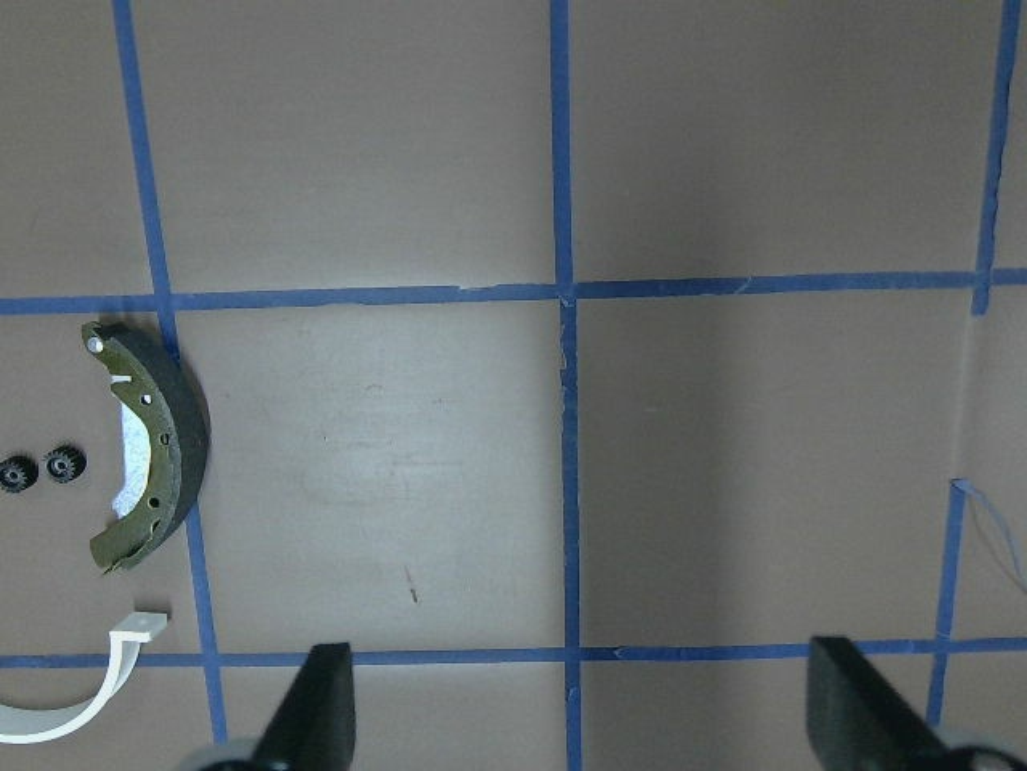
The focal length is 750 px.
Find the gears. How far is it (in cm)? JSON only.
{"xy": [63, 465], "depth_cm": 46.6}
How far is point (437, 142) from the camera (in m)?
0.417
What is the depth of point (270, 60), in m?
0.406
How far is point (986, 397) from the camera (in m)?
0.457
